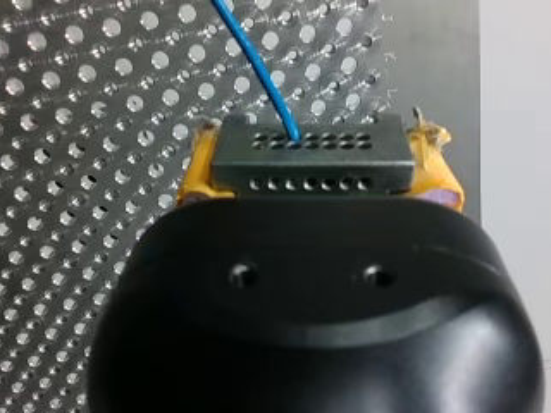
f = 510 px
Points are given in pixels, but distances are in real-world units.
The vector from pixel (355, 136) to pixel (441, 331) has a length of seven centimetres.
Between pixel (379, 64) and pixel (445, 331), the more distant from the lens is pixel (379, 64).
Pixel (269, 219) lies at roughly nine centimetres from the camera.
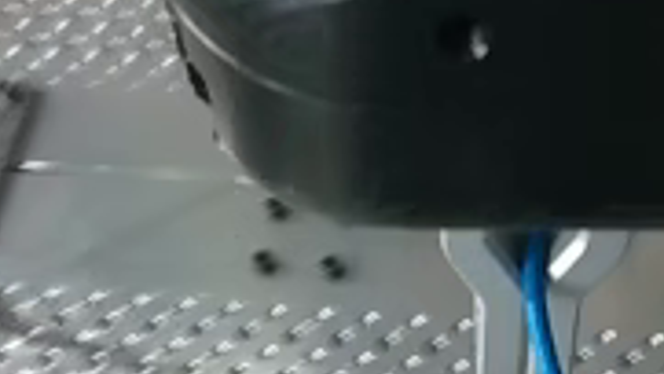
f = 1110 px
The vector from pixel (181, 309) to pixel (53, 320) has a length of five centimetres.
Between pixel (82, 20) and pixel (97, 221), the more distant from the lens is pixel (82, 20).
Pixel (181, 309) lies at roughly forty-nine centimetres from the camera.
